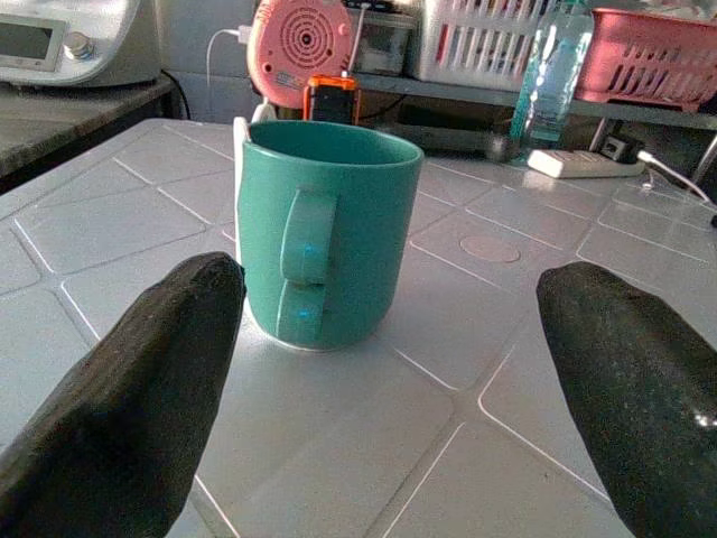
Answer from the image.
- depth reading for the pink fan at (299, 39) (inches): 23
- depth reading for the handle at (309, 223) (inches): 6
- depth reading for the teal mug at (327, 189) (inches): 7
